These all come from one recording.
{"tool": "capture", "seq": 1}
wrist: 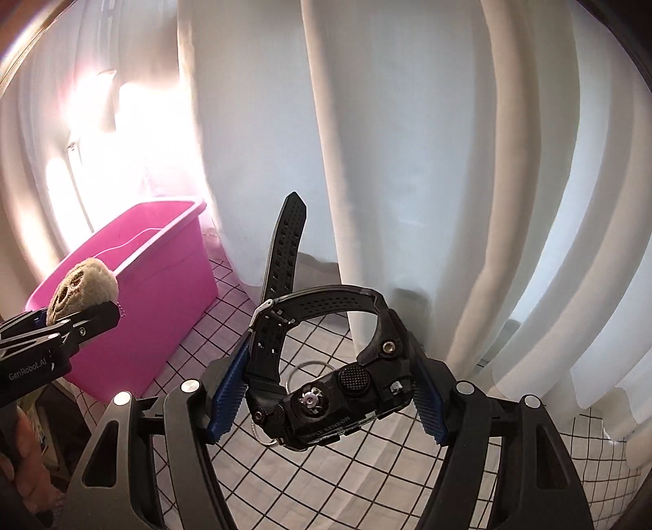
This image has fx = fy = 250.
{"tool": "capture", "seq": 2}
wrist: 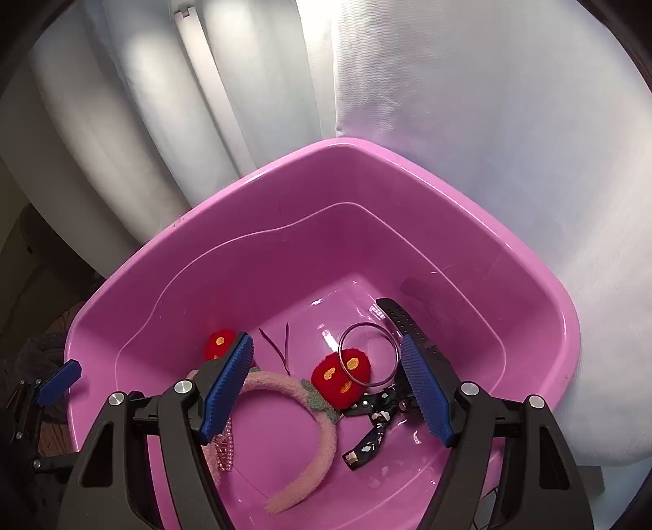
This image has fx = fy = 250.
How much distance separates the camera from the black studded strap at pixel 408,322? 23.9 centimeters
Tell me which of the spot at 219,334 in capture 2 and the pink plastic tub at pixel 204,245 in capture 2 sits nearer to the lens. The pink plastic tub at pixel 204,245 in capture 2
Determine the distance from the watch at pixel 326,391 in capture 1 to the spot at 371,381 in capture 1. 1.7 centimeters
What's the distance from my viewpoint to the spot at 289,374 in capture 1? 32.3 centimeters
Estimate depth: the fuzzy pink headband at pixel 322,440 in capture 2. 20.9 centimeters
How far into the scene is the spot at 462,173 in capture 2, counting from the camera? 16.1 centimeters
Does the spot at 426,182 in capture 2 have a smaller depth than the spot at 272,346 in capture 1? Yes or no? No
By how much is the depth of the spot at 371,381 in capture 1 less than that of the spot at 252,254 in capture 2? 14.8 centimeters
